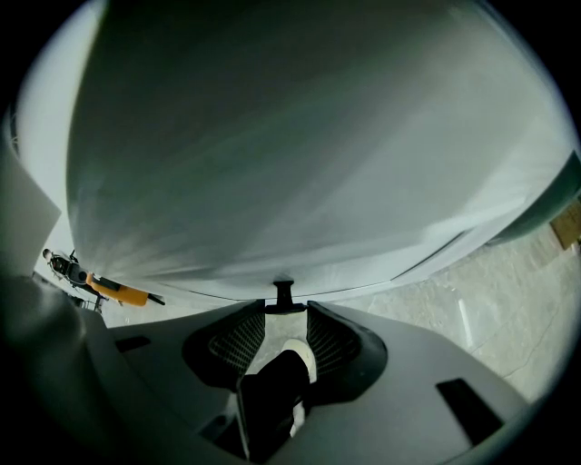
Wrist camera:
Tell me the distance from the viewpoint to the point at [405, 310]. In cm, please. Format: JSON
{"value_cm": 38.8}

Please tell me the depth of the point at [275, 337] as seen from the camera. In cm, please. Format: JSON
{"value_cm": 47.6}

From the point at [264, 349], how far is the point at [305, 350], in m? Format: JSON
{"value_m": 0.175}

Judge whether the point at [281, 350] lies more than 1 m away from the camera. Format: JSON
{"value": false}

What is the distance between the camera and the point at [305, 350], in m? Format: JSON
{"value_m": 0.406}

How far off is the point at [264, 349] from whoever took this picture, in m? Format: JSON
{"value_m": 0.458}

